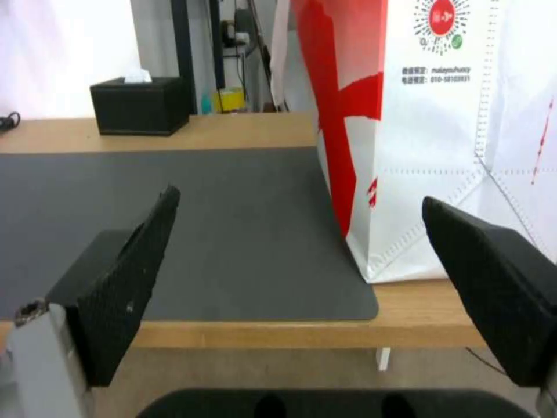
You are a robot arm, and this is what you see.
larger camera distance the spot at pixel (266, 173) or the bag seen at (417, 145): the spot at pixel (266, 173)
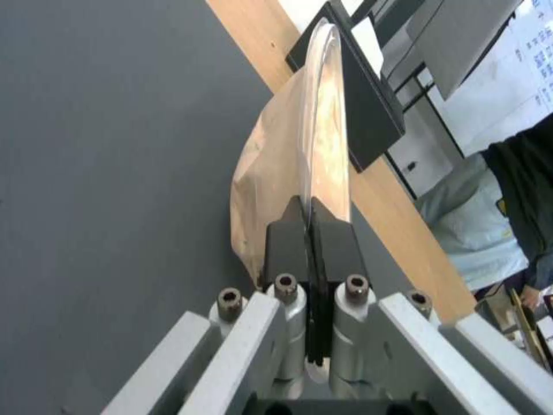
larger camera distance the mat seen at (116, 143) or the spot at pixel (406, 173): the spot at pixel (406, 173)
